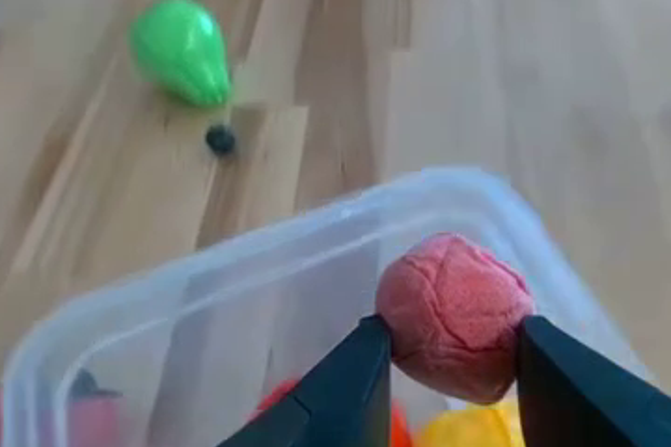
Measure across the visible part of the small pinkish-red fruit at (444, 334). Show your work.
Physical size ≈ 2.7 cm
Edge pixels: (430, 387), (471, 242)
Size in the image = √((471 - 430)² + (387 - 242)²) = 151 px
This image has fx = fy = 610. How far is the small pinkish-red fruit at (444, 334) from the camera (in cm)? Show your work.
Distance = focal length · physical size / size in the image = 610 · 2.7 / 151 = 10.9 cm
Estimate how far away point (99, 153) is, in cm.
32.8
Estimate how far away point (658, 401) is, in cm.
7.2
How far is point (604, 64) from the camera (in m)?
0.353
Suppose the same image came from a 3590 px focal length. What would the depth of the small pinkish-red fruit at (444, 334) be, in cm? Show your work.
Distance = focal length · physical size / size in the image = 3590 · 2.7 / 151 = 64.2 cm
